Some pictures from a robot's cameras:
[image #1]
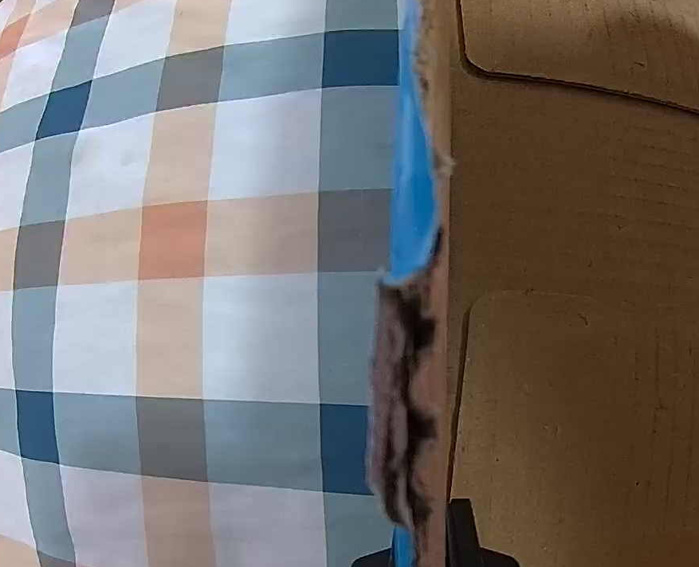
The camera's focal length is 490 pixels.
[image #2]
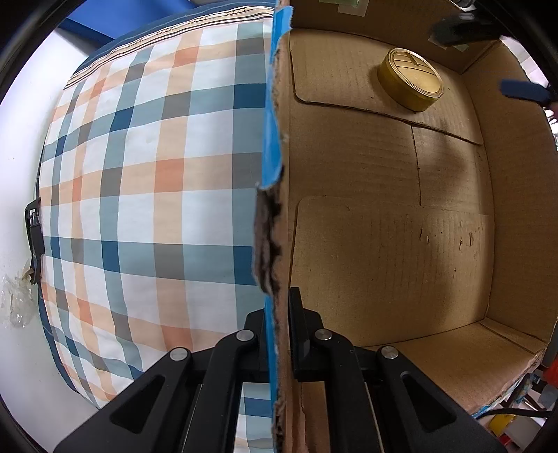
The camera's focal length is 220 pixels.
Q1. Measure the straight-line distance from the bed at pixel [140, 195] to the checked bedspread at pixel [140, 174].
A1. My estimate is 2.0 centimeters.

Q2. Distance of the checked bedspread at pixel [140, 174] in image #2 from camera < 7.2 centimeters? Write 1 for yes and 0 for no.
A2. 0

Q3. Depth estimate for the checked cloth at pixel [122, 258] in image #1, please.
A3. Depth: 18.5 centimeters.

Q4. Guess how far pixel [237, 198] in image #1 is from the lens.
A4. Maybe 18.1 centimeters.

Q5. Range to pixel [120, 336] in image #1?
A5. It's 17.9 centimeters away.

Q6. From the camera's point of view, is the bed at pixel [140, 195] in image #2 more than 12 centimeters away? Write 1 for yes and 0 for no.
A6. 1

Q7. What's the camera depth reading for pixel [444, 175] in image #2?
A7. It's about 15.7 centimeters away.

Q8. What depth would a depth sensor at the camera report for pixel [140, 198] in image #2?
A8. Pixel [140, 198] in image #2 sits about 16.4 centimeters away.

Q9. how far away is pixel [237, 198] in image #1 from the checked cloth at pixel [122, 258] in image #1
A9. ~5.4 centimeters

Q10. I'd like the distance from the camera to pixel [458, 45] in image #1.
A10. The camera is 17.0 centimeters from pixel [458, 45] in image #1.

